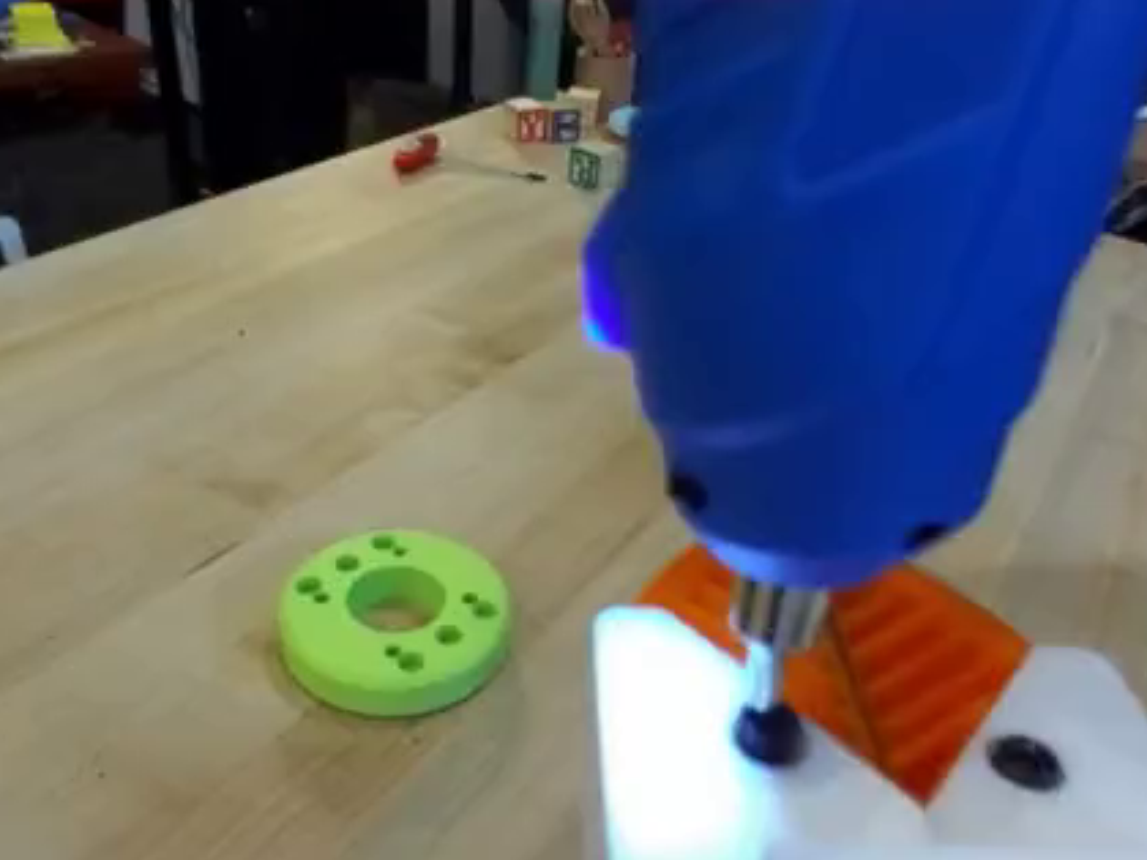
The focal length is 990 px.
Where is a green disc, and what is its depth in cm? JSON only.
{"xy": [394, 602], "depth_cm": 40.4}
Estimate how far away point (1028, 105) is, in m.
0.077
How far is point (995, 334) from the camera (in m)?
0.087
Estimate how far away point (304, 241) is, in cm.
69.6
